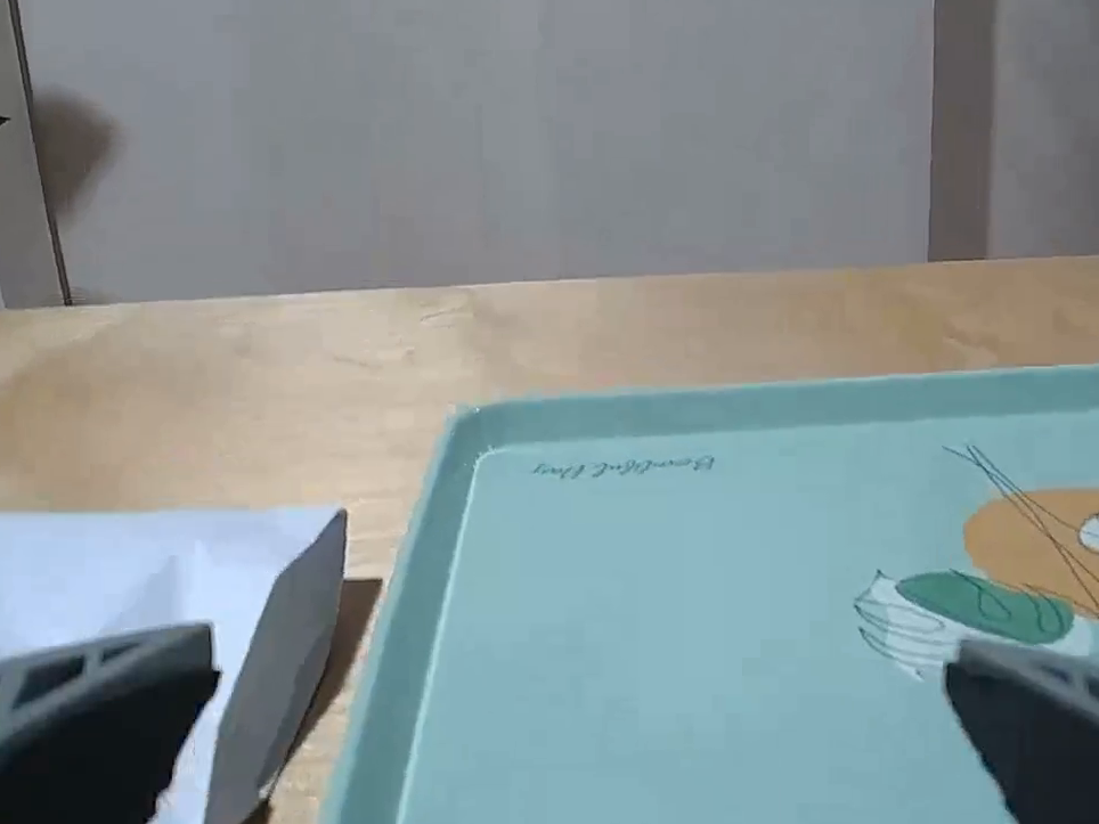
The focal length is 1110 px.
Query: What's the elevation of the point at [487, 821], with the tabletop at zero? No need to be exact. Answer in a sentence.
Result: Its height is 0 cm.
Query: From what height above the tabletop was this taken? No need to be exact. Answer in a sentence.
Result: It's 16 cm up.
